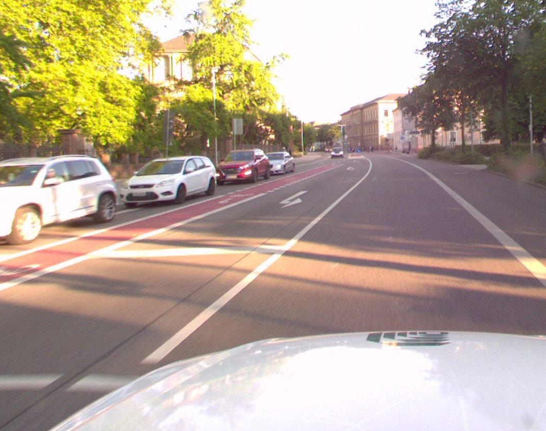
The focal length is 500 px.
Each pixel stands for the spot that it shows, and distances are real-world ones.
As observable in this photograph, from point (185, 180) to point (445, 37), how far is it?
1449cm

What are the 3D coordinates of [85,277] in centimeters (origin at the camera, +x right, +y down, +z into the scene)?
(-224, 72, 736)

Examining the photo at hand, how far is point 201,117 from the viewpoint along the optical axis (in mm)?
43434

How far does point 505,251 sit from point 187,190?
1235 cm

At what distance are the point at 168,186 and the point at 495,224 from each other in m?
10.5

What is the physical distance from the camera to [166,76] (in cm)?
6269

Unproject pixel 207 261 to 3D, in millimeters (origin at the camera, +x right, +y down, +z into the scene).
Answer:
(-802, 589, 7518)

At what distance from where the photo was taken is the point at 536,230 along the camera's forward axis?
8.15 m

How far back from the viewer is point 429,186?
17508 mm

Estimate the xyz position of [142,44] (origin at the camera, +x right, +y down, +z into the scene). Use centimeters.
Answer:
(-1443, -1974, 6134)

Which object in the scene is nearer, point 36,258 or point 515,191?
point 36,258

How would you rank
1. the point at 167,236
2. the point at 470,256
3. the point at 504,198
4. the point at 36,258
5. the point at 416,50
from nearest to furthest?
the point at 470,256, the point at 36,258, the point at 167,236, the point at 504,198, the point at 416,50

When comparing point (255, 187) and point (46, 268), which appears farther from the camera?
point (255, 187)

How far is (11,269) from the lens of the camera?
841cm

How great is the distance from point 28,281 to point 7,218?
361 centimetres

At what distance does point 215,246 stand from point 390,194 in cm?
823

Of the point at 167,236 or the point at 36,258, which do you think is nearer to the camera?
the point at 36,258

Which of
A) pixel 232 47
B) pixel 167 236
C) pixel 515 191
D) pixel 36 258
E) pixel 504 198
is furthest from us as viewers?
pixel 232 47

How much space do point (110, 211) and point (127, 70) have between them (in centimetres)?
5296

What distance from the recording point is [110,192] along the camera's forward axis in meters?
13.9

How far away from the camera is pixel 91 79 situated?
3069 centimetres

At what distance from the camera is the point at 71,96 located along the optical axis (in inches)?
1150

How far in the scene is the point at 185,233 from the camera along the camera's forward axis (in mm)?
10524
